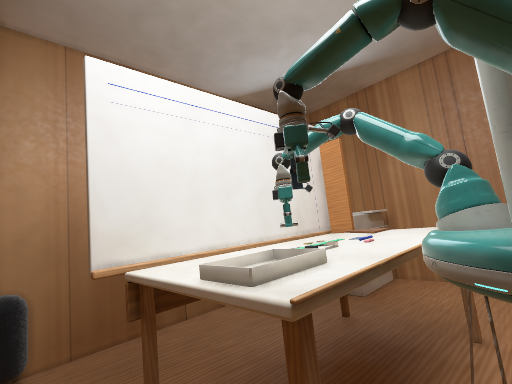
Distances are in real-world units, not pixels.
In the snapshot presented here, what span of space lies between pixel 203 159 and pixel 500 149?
4.766 feet

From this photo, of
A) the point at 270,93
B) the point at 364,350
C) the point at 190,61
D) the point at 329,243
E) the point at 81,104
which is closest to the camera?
the point at 329,243

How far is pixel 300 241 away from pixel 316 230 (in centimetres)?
52.9

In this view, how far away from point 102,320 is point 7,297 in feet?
2.256

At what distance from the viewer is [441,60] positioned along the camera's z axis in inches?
123.22

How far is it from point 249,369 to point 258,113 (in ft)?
6.045

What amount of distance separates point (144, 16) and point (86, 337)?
2683mm

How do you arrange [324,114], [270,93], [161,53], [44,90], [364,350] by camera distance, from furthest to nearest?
[324,114] → [270,93] → [161,53] → [44,90] → [364,350]

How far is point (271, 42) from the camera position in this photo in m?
2.636

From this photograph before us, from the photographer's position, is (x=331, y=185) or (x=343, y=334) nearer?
(x=343, y=334)

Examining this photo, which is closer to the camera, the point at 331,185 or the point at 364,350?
the point at 364,350

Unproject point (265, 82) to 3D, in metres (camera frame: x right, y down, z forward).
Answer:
(0.122, -1.410, 3.368)

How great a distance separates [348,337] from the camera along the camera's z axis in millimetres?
1952

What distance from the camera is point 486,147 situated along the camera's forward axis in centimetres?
282.7

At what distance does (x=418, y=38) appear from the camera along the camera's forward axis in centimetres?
282.2

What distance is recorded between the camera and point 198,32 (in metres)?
2.398

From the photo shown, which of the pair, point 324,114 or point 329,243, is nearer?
point 329,243

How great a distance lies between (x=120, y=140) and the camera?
4.522 ft

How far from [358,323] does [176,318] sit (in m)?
1.743

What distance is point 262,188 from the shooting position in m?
2.040

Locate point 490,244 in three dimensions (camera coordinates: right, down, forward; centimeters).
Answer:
(40.4, 9.0, 45.1)

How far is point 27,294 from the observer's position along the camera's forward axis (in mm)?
1947

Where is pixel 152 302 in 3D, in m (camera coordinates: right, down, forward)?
(-0.490, 0.523, 1.237)
